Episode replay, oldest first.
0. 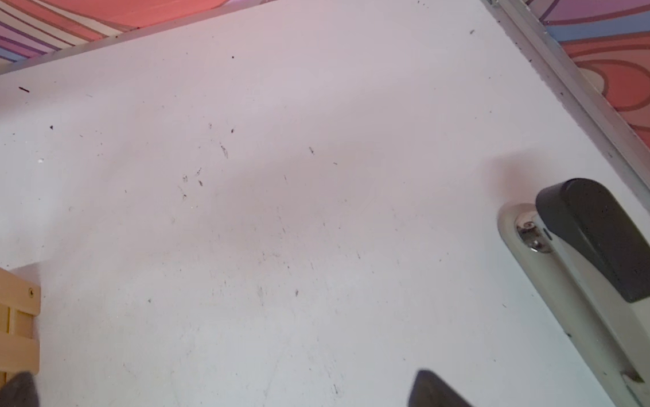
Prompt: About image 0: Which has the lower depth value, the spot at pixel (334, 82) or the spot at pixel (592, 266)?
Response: The spot at pixel (592, 266)

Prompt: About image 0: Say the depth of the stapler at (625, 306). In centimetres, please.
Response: 26 cm

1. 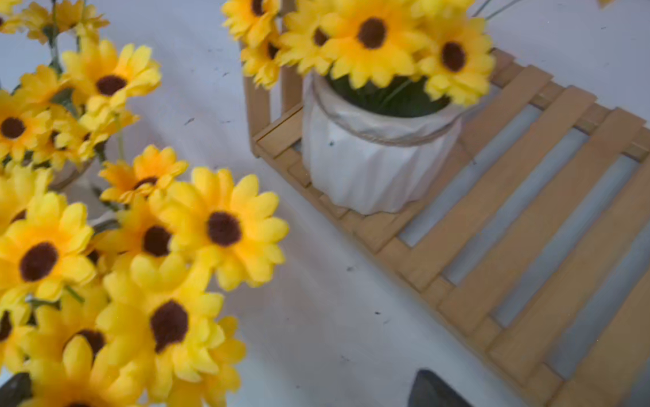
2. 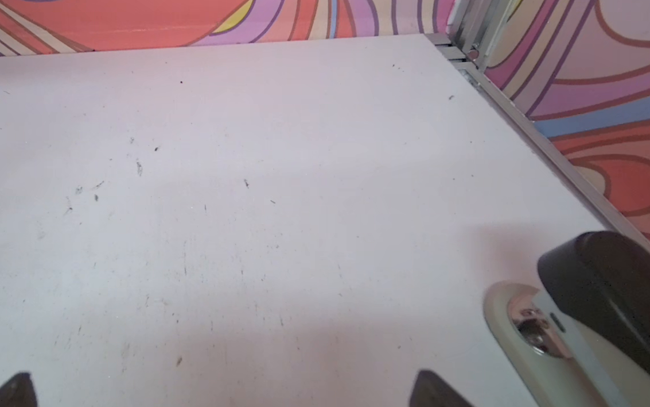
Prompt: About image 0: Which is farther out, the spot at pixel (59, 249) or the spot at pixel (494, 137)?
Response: The spot at pixel (494, 137)

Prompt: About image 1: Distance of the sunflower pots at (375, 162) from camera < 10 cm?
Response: Nope

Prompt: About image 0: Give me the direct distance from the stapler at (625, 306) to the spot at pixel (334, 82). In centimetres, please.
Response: 24 cm

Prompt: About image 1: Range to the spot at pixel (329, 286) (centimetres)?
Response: 27 cm

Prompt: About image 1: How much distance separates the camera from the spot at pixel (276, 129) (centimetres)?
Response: 31 cm

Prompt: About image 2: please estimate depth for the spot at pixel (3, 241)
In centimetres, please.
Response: 19 cm

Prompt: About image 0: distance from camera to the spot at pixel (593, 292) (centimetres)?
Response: 27 cm

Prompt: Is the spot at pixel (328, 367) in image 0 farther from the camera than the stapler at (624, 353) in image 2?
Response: Yep

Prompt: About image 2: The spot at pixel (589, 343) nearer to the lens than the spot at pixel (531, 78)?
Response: Yep

